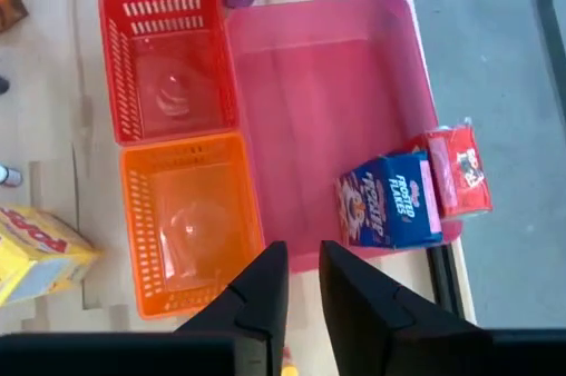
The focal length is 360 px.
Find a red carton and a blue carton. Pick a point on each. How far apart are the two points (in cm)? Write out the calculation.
Red carton: pixel (448, 142), depth ≈ 27.8 cm
Blue carton: pixel (388, 216), depth ≈ 27.0 cm
Offset in the image plane ≈ 7.5 cm
Depth offset = 27.8 − 27.0 = 0.8 cm
Straight-line distance = √(offset in the image plane² + depth offset²) = √(7.5² + 0.8²) = 7.5 cm
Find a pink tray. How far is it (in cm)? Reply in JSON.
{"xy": [337, 105], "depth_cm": 40.7}
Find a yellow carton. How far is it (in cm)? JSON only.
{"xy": [15, 254], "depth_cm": 24.0}
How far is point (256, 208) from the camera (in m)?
0.321
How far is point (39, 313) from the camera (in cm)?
34.9
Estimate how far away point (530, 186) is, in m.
1.291
